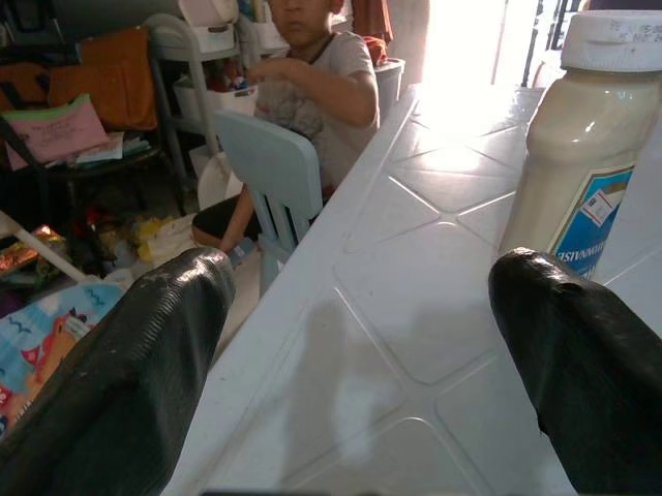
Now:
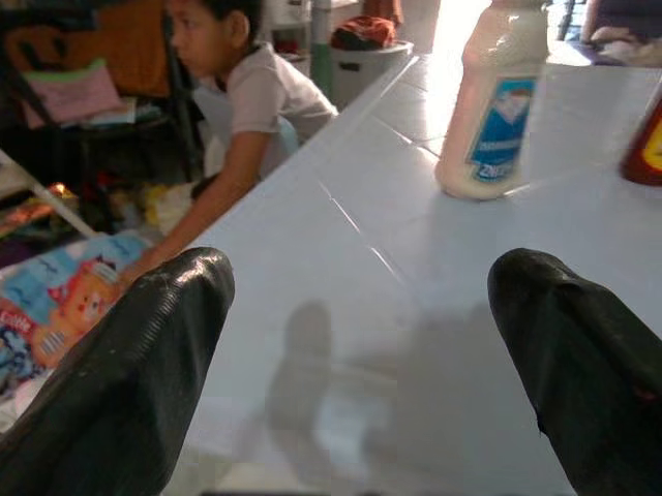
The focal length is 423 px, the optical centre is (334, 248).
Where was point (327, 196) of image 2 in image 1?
[345, 300]
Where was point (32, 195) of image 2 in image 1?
[16, 241]
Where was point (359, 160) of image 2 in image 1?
[378, 237]
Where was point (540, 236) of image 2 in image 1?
hidden
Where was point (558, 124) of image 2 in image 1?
hidden
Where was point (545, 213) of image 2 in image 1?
hidden
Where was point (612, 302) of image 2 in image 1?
on the gripper
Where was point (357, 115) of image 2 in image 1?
[366, 167]
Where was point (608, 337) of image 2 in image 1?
on the gripper
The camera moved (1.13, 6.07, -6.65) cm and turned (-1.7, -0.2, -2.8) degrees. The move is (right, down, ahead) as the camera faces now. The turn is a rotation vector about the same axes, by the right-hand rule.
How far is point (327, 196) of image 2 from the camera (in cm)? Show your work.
Same point in image 1: (345, 300)
Lens distortion: small
With the camera's turn undone = (345, 300) rotated by (1.7, 0.2, 2.8) degrees = (344, 288)
Parallax in y = 288 - 196 = 92 px
Pixels from centre = 288 - 248 = 40 px
Depth = (focal length × move down - pixels from centre × move ahead) / parallax = (423 × 6.07 - 40 × (-6.65)) / 92 = (2567.61 - (-266)) / 92 = 2833.61 / 92 = 30.8 cm
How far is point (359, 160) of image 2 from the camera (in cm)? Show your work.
Same point in image 1: (378, 237)
Lens distortion: small
With the camera's turn undone = (378, 237) rotated by (1.7, 0.2, 2.8) degrees = (380, 227)
Parallax in y = 227 - 160 = 67 px
Pixels from centre = 227 - 248 = -21 px
Depth = (focal length × move down - pixels from centre × move ahead) / parallax = (423 × 6.07 - (-21) × (-6.65)) / 67 = (2567.61 - 139.65) / 67 = 2427.96 / 67 = 36.2 cm
